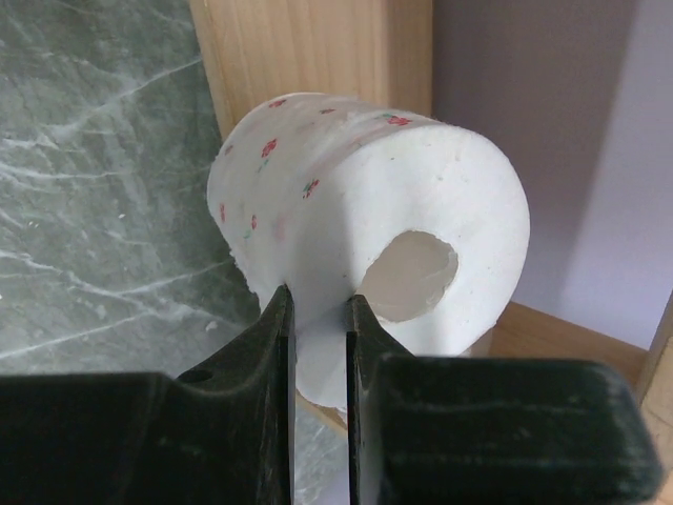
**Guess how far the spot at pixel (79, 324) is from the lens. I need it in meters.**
0.251 meters

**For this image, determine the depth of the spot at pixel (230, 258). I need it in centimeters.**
32.4 centimeters

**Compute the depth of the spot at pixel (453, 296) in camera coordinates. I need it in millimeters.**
157 millimeters

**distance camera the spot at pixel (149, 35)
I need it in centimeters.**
23.5 centimeters

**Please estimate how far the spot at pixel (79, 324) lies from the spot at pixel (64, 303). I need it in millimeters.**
17 millimeters

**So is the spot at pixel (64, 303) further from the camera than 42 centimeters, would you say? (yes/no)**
no

